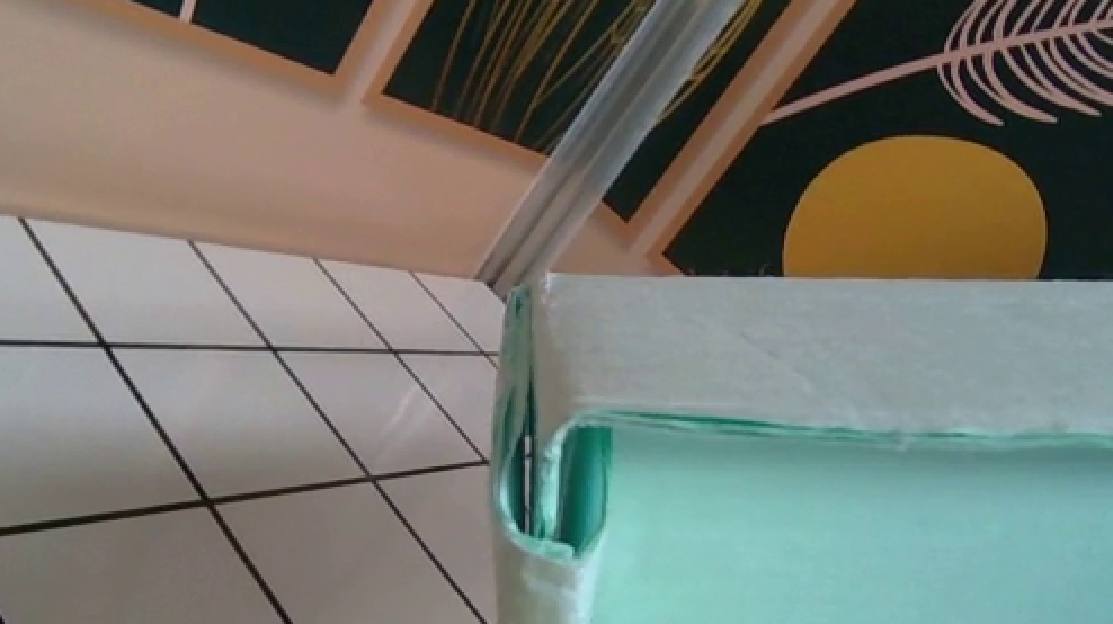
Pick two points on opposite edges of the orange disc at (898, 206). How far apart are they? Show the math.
Physical span ~ 16.6 cm
Edges: (797, 205), (1044, 208)
Span in the image = sqrt((1044 - 797)**2 + (208 - 205)**2) = 247 px
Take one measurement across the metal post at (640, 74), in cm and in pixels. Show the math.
Physical span ~ 5.5 cm
Edges: (618, 58), (672, 98)
Span in the image = sqrt((672 - 618)**2 + (98 - 58)**2) = 67 px
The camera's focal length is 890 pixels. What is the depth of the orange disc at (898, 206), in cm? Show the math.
Distance from the camera = focal length * physical span / span in the image = 890 * 16.6 / 247 = 59.8 cm
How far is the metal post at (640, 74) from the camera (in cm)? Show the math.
Distance from the camera = focal length * physical span / span in the image = 890 * 5.5 / 67 = 73.1 cm
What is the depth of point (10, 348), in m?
0.374
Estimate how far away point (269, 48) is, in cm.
51.2
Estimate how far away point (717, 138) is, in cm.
71.8
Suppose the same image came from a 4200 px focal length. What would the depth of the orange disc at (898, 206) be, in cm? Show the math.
Distance from the camera = focal length * physical span / span in the image = 4200 * 16.6 / 247 = 282.3 cm
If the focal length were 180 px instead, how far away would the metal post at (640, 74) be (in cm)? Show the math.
Distance from the camera = focal length * physical span / span in the image = 180 * 5.5 / 67 = 14.8 cm
